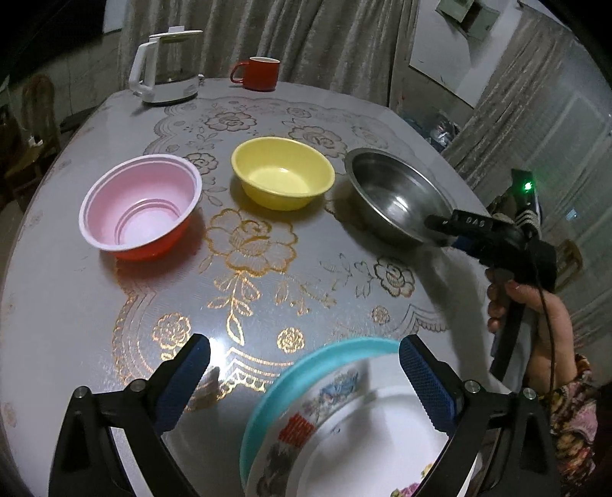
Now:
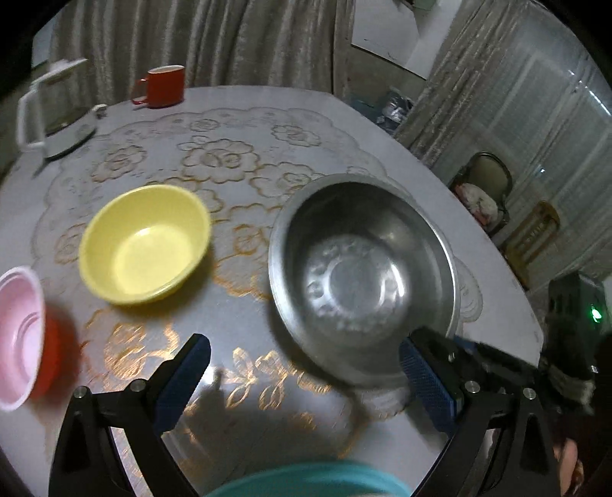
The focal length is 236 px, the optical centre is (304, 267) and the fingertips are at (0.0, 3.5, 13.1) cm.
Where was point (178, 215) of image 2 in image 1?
[303, 163]
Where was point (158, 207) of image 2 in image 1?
[288, 154]
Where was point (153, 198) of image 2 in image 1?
[286, 147]
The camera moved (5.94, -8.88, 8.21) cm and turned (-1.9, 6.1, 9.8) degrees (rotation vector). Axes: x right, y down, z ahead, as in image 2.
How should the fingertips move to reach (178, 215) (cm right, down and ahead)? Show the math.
Match in image 1: (303, 163)
Lens distortion: too large to triangulate
Depth ≈ 18.6 cm
Right of the camera ≈ -11.2 cm
Down from the camera ≈ -4.6 cm
From the fingertips = (right, down, depth) - fingertips = (-11.2, -4.6, 18.6) - (0.0, 3.5, 13.1) = (-11.2, -8.1, 5.5) cm
Would the fingertips close on that exact spot? no
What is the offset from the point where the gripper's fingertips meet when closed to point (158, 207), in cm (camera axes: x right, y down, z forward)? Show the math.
Match in image 1: (288, 154)
Lens distortion: too large to triangulate
Depth ≈ 18.1 cm
Right of the camera ≈ -13.4 cm
Down from the camera ≈ -5.5 cm
From the fingertips = (right, down, depth) - fingertips = (-13.4, -5.5, 18.1) - (0.0, 3.5, 13.1) = (-13.4, -9.0, 5.0) cm
Would the fingertips close on that exact spot? no
